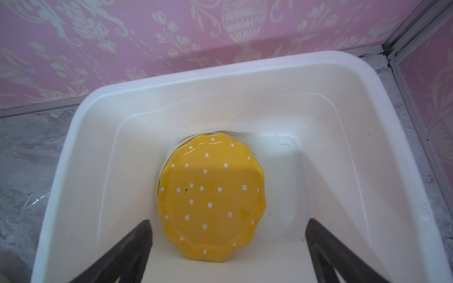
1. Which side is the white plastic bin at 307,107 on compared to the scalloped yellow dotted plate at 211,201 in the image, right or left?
right
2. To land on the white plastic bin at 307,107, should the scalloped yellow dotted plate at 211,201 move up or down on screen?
up
